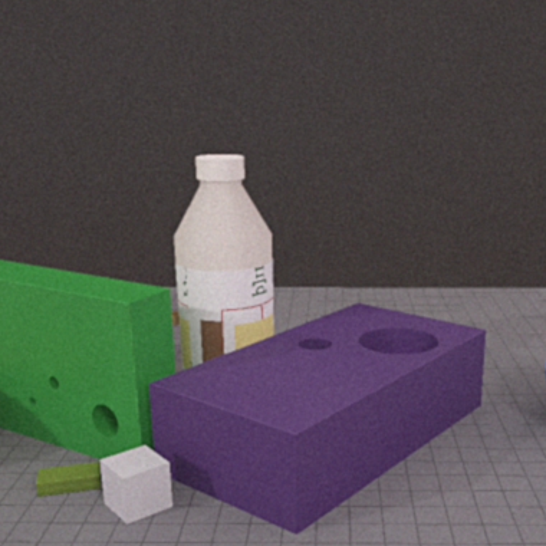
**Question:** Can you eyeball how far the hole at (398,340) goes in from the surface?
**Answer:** 0.5 inches.

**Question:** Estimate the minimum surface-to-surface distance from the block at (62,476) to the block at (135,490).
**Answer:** 0.6 inches.

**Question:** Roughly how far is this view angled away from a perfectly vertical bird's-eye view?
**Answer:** 76°.

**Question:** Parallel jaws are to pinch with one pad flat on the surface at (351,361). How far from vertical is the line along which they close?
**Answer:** 0°.

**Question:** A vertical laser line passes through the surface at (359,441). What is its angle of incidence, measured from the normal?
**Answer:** 90°.

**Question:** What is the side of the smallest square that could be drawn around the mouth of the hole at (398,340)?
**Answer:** 2.0 inches.

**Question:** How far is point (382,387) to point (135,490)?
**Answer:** 5.5 inches.

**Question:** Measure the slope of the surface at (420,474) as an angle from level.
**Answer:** 0°.

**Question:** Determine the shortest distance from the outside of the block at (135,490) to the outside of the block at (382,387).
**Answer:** 0.6 inches.

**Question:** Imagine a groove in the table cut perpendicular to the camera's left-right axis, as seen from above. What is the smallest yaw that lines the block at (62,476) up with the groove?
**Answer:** 79°.

